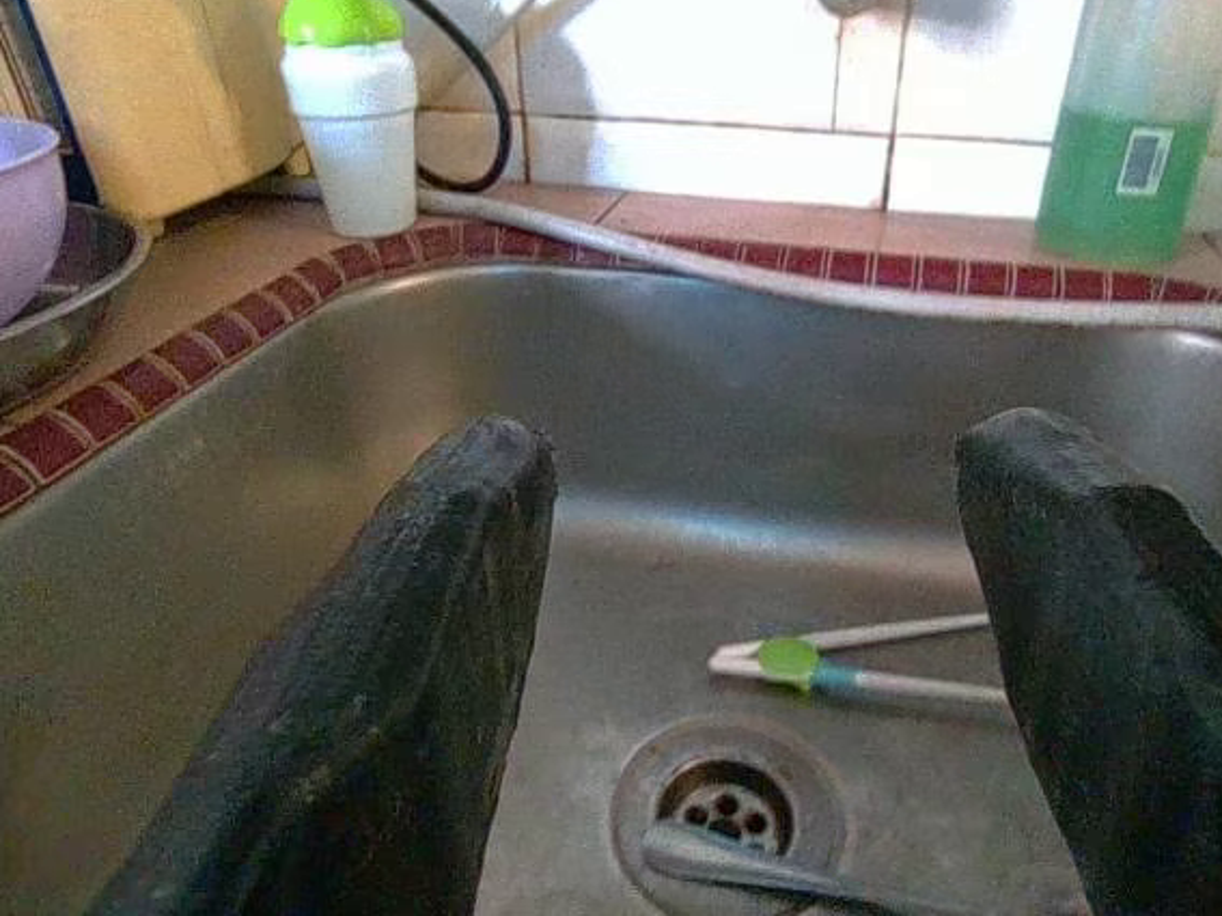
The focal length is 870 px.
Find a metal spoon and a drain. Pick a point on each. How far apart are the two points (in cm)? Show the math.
Metal spoon: pixel (686, 852), depth ≈ 31.6 cm
Drain: pixel (736, 776), depth ≈ 34.3 cm
Difference across the image ≈ 2.5 cm
Depth difference = 34.3 − 31.6 = 2.7 cm
Total distance = √(difference across the image² + depth difference²) = √(2.5² + 2.7²) = 3.7 cm
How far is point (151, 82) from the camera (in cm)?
34.0
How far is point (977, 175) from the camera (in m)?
0.423
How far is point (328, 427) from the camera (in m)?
0.362
